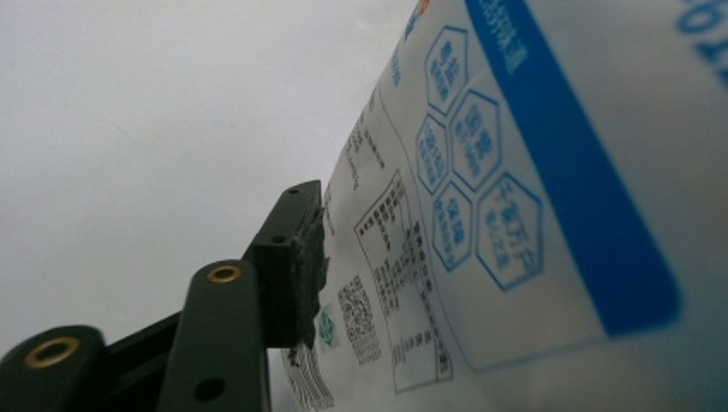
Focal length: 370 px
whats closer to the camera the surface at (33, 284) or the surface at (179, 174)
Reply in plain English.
The surface at (33, 284) is in front.
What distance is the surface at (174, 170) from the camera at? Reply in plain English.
Looks like 18.6 cm.
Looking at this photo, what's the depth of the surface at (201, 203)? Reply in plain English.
Looks like 18.2 cm.
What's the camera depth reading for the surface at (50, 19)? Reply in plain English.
21.2 cm.
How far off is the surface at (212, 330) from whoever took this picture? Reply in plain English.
The surface at (212, 330) sits about 6.1 cm away.
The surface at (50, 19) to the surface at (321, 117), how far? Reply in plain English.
Somewhere around 16.2 cm.
